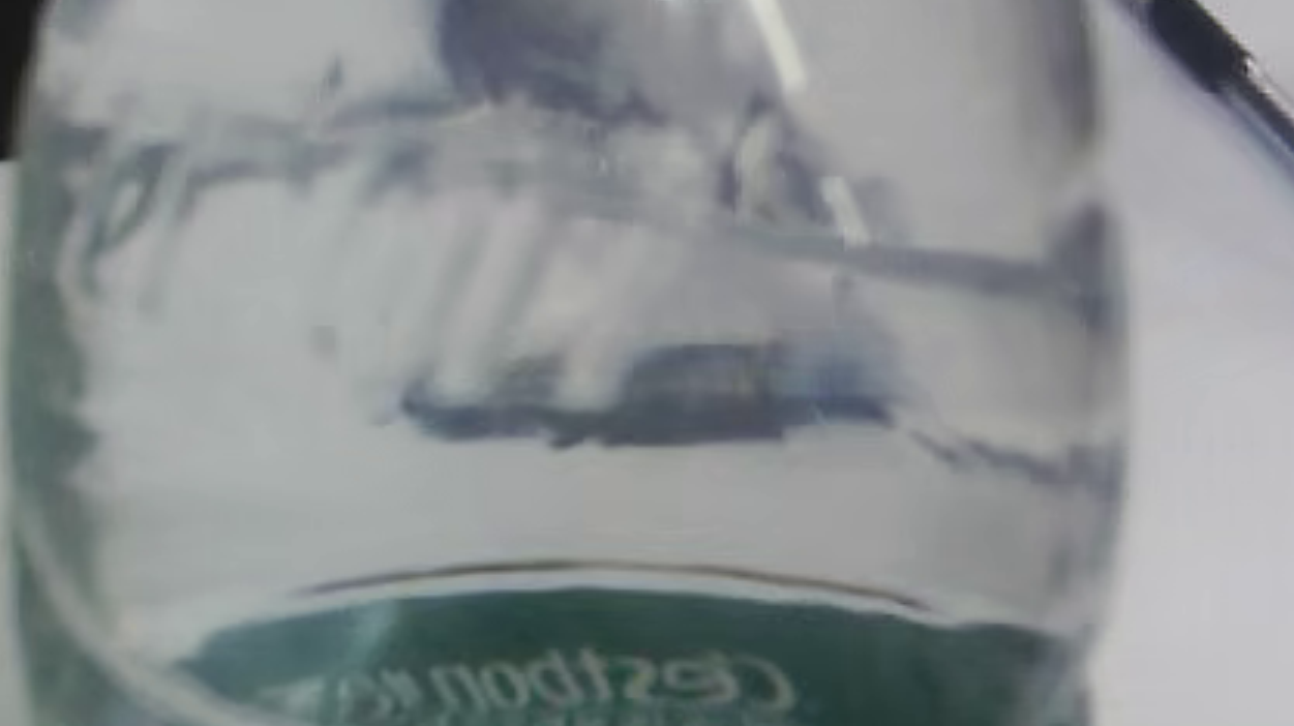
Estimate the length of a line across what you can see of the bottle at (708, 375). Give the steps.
Physical span ≈ 18.2 cm
Endpoints: (10, 375), (1121, 375)
Span in the image = 1121 − 10 = 1111 px
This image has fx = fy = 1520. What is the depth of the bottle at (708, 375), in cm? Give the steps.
Distance from the camera = focal length × physical span / span in the image = 1520 × 18.2 / 1111 = 24.9 cm
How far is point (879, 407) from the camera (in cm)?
25.3
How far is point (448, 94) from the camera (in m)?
0.309
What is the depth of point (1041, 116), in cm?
32.6
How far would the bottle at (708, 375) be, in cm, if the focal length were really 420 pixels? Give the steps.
Distance from the camera = focal length × physical span / span in the image = 420 × 18.2 / 1111 = 6.9 cm
